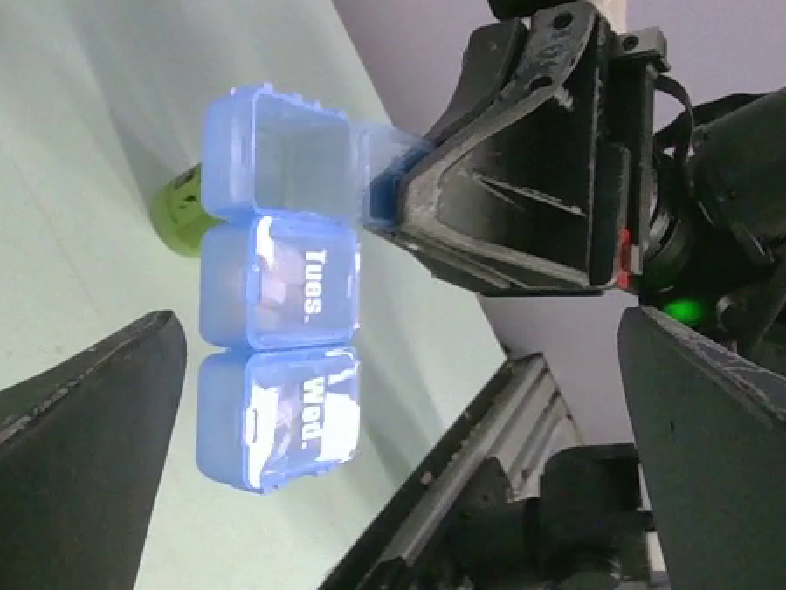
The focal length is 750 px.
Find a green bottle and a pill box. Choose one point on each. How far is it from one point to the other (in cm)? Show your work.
Green bottle: pixel (179, 220), depth ≈ 43.0 cm
Pill box: pixel (276, 398), depth ≈ 16.3 cm
Difference in the image plane ≈ 11.2 cm
Depth difference = 43.0 - 16.3 = 26.7 cm
Total distance = √(difference in the image plane² + depth difference²) = √(11.2² + 26.7²) = 29.0 cm
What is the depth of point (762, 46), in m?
0.687
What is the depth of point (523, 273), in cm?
23.3
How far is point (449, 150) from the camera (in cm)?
21.2
